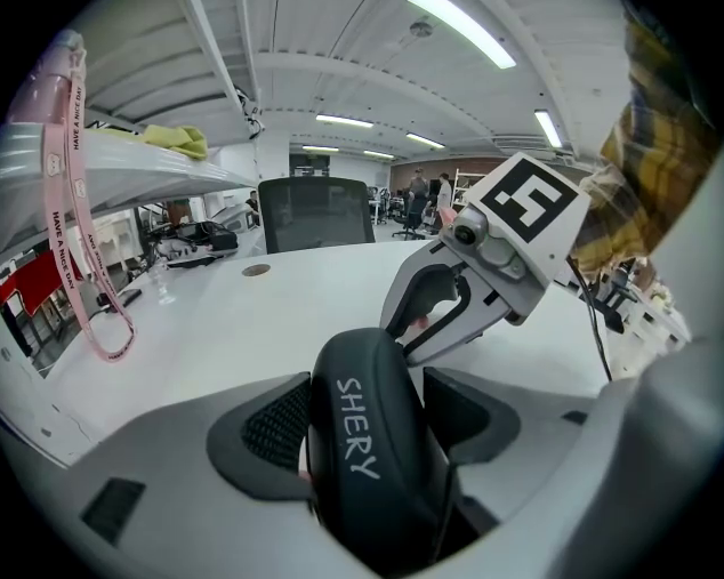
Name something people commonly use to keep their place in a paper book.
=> a bookmark
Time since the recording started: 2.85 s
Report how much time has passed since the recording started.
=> 2.85 seconds have passed since the recording started.
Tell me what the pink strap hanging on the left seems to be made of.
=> The pink strap seems to be made of woven fabric.
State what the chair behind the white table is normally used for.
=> sitting on
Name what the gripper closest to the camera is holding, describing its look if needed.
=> a black rounded object marked SHERY
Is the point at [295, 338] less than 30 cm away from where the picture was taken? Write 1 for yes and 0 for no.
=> 1
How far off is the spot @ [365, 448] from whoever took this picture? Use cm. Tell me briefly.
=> 6.2 cm from the camera.
